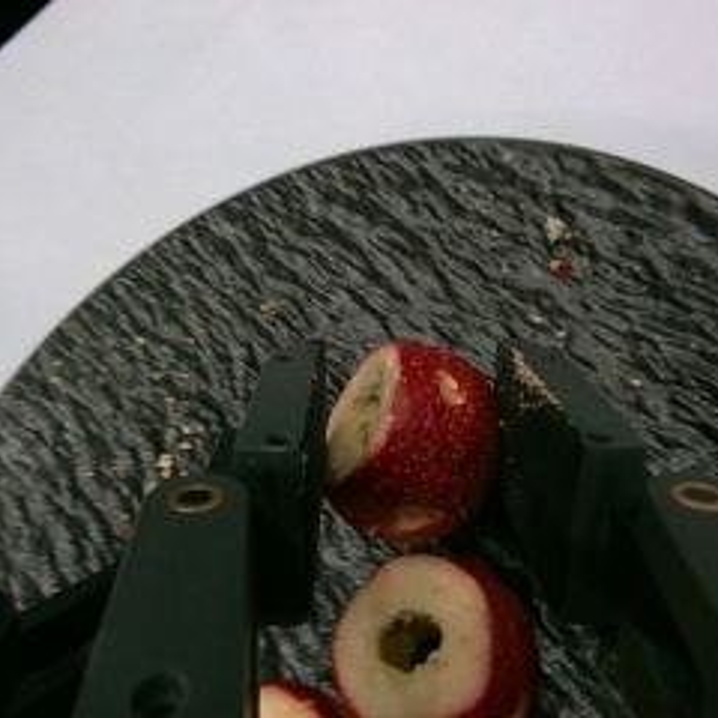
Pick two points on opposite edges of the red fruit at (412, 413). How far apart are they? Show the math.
Actual span ≈ 2.8 cm
Edges: (412, 342), (412, 539)
Span in pixels = 539 - 342 = 197 px
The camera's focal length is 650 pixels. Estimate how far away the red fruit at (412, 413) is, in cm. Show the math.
Distance = focal length × actual span / span in pixels = 650 × 2.8 / 197 = 9.2 cm
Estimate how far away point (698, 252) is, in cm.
12.0
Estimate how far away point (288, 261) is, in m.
0.170
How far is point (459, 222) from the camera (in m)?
0.153
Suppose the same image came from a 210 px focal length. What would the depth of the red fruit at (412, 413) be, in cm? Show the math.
Distance = focal length × actual span / span in pixels = 210 × 2.8 / 197 = 3.0 cm
